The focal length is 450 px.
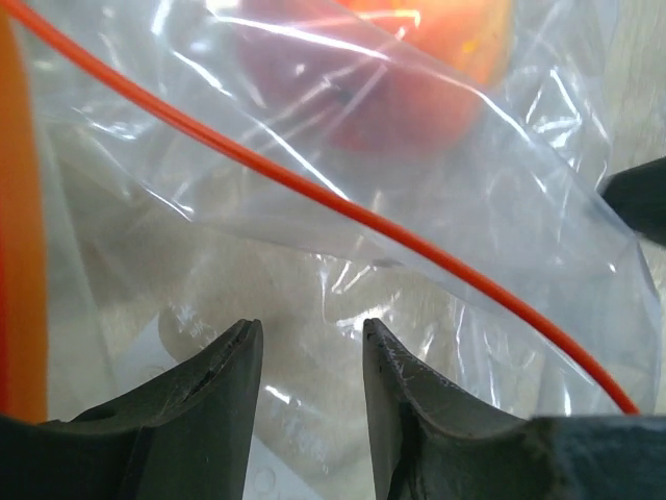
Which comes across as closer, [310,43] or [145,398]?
[145,398]

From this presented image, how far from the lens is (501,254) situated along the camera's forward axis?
0.205m

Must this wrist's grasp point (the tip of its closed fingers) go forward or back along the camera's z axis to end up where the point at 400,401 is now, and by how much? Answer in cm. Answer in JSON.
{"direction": "back", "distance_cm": 6.8}

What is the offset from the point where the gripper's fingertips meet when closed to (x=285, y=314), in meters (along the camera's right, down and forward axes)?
(-0.011, -0.001, 0.023)

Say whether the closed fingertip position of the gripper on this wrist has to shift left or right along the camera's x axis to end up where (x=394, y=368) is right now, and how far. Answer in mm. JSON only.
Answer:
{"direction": "right", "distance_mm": 20}

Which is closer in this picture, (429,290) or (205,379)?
(205,379)

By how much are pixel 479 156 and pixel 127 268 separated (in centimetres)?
14.7

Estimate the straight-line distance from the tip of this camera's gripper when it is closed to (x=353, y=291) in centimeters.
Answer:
3.7

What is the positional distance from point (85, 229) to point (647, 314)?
278 millimetres

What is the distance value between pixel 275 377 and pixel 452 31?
0.155m

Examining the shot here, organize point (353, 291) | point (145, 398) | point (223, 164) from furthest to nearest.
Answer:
point (353, 291), point (223, 164), point (145, 398)

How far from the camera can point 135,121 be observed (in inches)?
5.70

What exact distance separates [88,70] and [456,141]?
0.137 m

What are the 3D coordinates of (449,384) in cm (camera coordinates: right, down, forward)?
(2.4, 2.7, 9.1)

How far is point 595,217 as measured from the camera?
0.736ft

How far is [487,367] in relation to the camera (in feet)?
0.688

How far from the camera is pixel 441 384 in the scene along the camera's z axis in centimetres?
9.0

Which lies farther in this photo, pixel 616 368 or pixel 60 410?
pixel 616 368

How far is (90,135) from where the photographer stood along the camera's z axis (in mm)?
140

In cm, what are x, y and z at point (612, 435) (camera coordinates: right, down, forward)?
(2.1, 1.4, 3.3)

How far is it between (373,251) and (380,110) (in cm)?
5.5

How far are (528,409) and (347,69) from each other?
18.3 centimetres

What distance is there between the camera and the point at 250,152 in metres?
0.157

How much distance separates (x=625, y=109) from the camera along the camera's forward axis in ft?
0.733

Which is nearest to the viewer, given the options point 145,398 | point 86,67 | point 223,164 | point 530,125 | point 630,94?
point 145,398

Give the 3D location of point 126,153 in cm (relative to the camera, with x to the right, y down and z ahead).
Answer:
(-6.7, -3.1, 14.5)

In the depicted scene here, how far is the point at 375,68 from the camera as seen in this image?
171mm
